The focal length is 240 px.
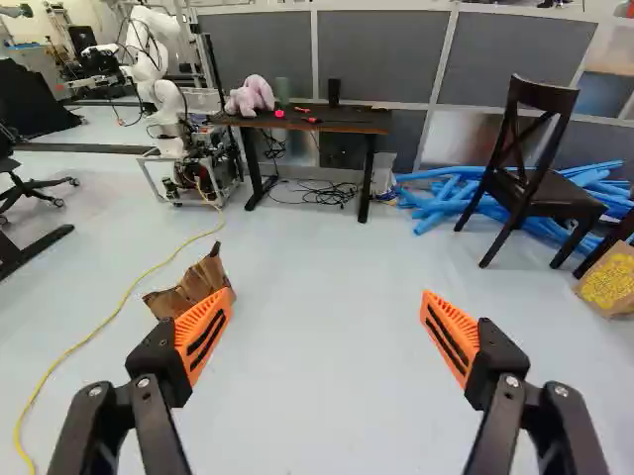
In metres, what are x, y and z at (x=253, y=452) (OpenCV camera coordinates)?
(-0.239, 0.661, 0.753)

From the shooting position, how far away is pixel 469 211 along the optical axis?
4.640ft

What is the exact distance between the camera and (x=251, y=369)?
95.3cm

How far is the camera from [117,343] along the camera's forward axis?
3.346 feet

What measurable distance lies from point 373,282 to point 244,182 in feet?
5.13

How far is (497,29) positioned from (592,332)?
172.9 cm

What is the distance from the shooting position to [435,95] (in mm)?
1625

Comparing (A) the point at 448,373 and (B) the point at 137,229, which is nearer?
(A) the point at 448,373

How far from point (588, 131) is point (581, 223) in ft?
3.10

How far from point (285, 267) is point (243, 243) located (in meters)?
0.37

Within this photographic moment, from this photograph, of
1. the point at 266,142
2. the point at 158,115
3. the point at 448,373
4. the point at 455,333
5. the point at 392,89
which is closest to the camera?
the point at 455,333

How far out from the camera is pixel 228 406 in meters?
0.85

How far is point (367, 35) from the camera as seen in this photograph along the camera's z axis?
1.49 metres

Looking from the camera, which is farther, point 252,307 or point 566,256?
point 566,256

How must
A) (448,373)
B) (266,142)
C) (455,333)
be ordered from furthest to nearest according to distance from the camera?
(266,142) > (448,373) > (455,333)

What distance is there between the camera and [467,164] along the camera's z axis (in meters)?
1.87

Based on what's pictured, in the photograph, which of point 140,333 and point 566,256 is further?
point 566,256

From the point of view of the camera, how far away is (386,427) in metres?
0.81

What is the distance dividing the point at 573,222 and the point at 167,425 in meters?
2.22

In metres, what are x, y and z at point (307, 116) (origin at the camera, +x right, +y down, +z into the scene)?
(-0.123, -0.841, 1.496)

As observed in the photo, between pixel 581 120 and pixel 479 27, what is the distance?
3.104ft

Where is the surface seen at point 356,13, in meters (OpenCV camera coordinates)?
(0.179, -1.451, 1.424)

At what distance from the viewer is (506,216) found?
1579 millimetres
